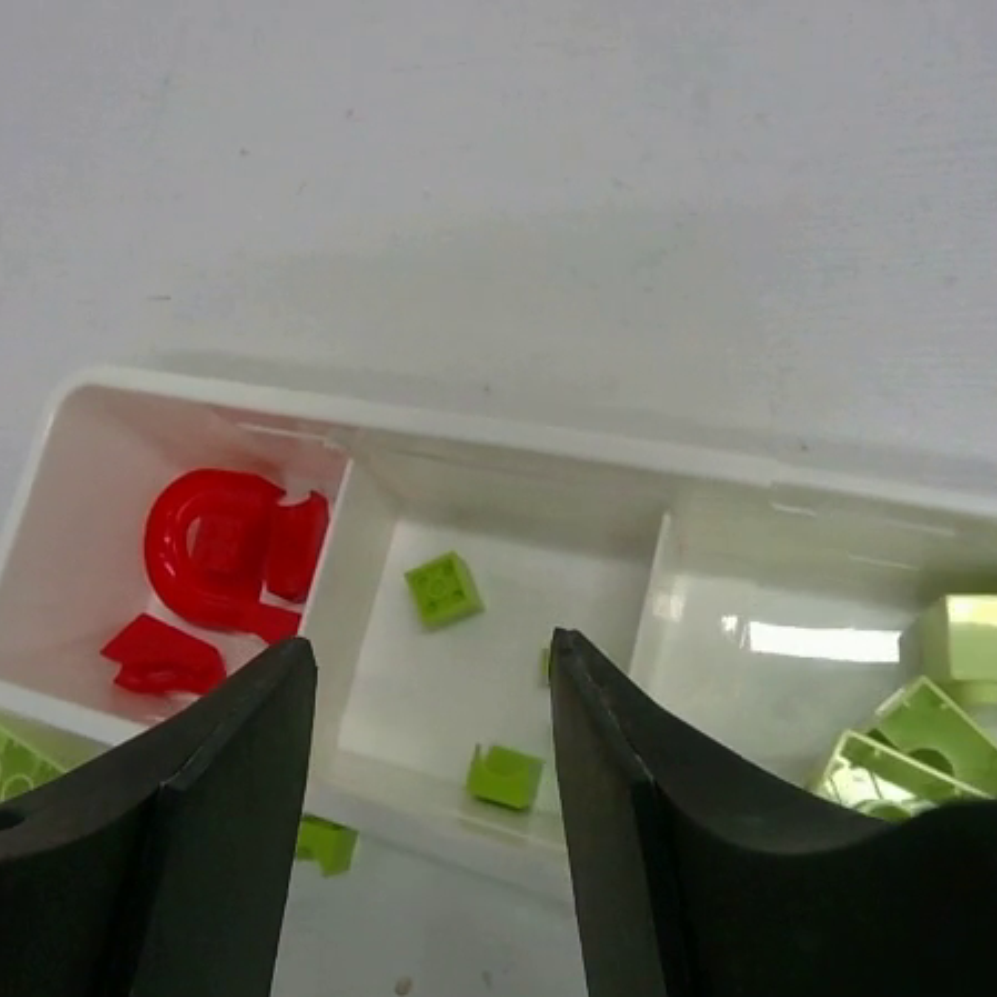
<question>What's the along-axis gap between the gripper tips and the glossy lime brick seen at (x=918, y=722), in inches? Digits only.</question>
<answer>0.5</answer>
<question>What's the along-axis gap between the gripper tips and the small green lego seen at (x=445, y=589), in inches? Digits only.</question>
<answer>2.7</answer>
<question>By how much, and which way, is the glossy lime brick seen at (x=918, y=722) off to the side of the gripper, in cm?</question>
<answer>right 10.9</answer>
